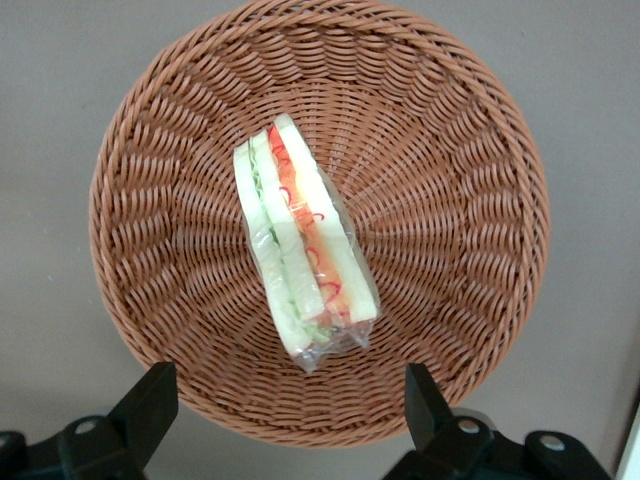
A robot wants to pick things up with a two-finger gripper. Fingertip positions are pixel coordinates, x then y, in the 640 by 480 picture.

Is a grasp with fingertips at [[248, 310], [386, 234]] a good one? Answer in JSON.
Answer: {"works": true}

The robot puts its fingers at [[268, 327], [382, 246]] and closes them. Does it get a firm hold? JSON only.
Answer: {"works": true}

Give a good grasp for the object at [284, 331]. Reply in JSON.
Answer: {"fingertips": [[260, 300], [365, 231]]}

